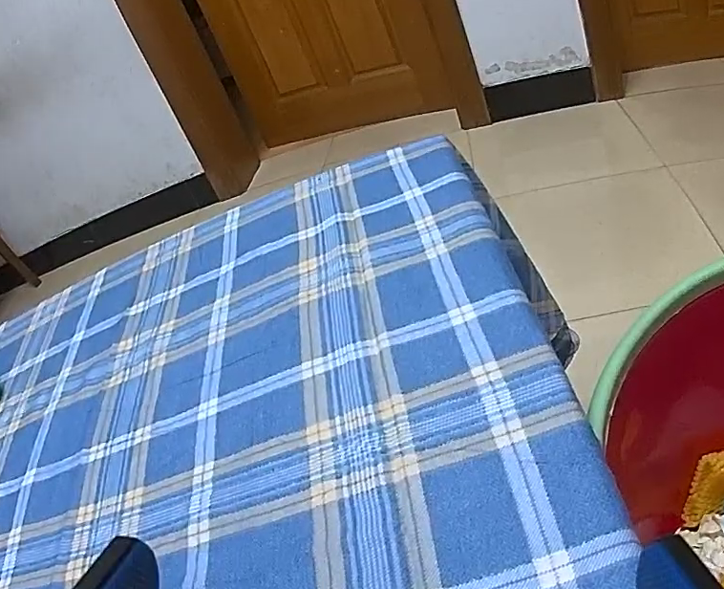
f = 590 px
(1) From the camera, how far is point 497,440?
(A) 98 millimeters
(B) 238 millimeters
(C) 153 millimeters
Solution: (B) 238 millimeters
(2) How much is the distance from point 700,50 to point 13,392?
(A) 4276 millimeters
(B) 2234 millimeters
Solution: (B) 2234 millimeters
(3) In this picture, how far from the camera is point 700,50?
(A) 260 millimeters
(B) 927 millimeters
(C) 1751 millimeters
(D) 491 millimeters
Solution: (C) 1751 millimeters
